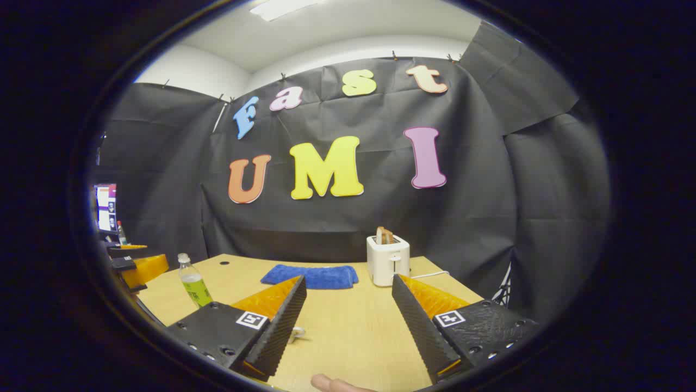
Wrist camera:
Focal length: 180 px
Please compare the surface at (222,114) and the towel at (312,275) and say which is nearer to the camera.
It's the towel at (312,275).
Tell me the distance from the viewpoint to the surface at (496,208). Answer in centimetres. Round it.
54 cm.
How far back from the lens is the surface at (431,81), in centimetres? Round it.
Approximately 70 cm.
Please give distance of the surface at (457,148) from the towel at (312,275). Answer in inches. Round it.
Looks like 33 in.
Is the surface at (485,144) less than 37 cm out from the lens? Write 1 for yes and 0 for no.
0
